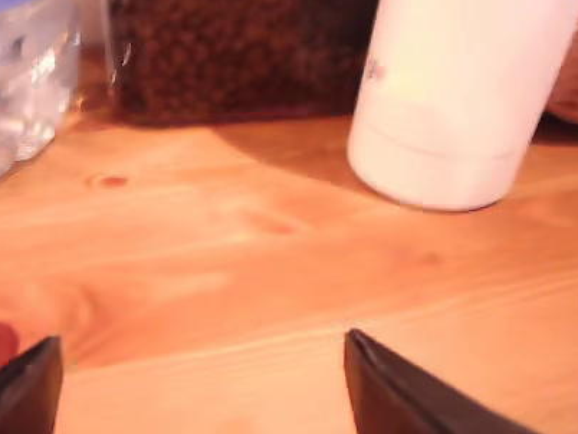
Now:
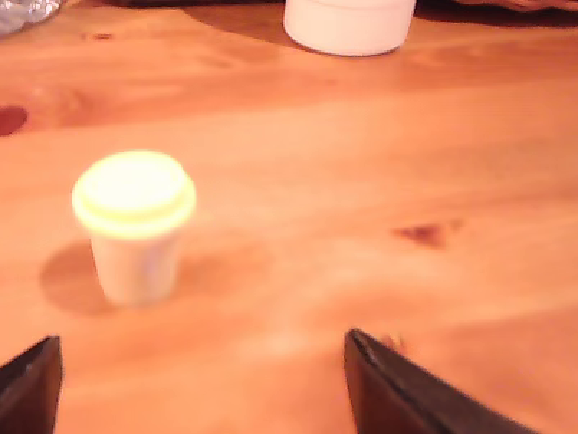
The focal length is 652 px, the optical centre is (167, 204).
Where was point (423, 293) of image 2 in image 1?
out of view
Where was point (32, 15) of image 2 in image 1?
[19, 158]
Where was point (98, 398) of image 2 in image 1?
out of view
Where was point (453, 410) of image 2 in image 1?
on the gripper
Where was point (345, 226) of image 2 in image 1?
out of view
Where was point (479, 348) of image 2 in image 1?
out of view
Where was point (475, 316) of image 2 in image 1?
out of view
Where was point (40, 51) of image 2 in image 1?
[32, 210]
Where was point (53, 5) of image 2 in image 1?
[47, 138]
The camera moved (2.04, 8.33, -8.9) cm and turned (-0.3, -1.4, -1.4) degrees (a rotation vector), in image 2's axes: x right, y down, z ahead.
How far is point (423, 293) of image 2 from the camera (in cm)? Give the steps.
Match in image 1: out of view, so can't triangulate
Depth by eye ~ 21.4 cm
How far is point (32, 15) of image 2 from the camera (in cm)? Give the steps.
Match in image 1: (19, 158)
Lens distortion: small
Corrected for the turn = (19, 158) rotated by (0.3, 1.4, 1.4) degrees = (37, 151)
Parallax in y = 151 - 15 = 136 px
Pixels from centre = 151 - 204 = -53 px
Depth = (focal length * move down - pixels from centre * move ahead) / parallax = (652 * 8.33 - (-53) * (-8.9)) / 136 = (5431.16 - 471.7) / 136 = 4959.46 / 136 = 36.5 cm
